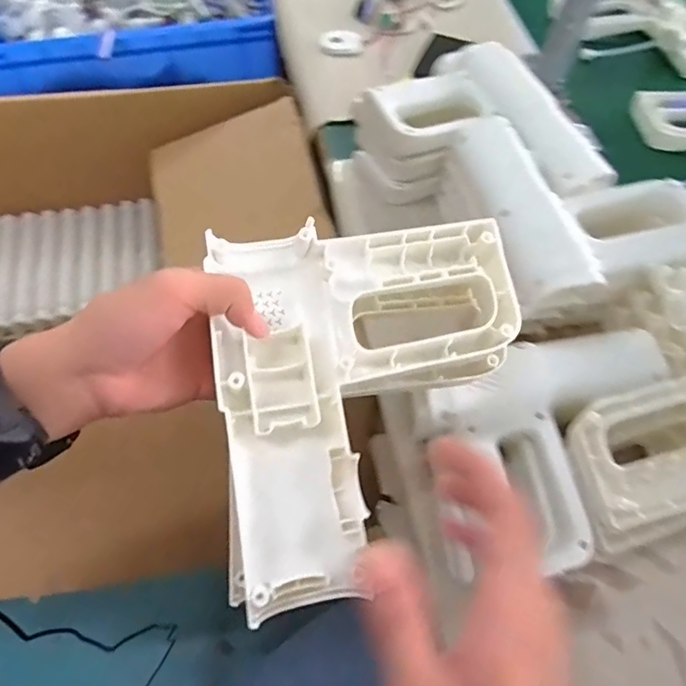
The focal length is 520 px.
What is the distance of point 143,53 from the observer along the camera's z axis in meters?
0.88

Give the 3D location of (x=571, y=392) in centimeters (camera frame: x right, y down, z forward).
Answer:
(18.4, 4.0, 42.1)

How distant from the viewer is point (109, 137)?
87.7cm

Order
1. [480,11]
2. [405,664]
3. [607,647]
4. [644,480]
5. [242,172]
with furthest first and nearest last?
[480,11]
[242,172]
[607,647]
[644,480]
[405,664]

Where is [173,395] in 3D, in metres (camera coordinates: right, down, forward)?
(-0.095, 0.029, 0.292)

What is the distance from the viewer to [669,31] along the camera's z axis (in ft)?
2.51

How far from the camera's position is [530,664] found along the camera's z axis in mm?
188

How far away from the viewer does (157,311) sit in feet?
0.86

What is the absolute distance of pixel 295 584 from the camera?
26.4 centimetres

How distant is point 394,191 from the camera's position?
0.59m

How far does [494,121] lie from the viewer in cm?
52.6

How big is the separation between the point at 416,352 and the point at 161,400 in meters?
0.15

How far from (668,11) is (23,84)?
3.322 ft

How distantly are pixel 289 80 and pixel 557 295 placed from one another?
0.52 m

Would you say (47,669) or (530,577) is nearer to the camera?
(530,577)

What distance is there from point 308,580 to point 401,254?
195mm

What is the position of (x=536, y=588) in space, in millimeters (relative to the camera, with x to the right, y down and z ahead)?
(75, 95, 202)

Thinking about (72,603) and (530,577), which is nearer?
(530,577)

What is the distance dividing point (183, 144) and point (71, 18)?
430 millimetres

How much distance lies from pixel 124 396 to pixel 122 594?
2.219 feet

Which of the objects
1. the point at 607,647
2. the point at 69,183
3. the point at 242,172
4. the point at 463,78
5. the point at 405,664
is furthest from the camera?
the point at 69,183

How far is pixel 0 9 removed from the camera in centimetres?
91.2

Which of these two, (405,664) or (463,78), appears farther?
(463,78)
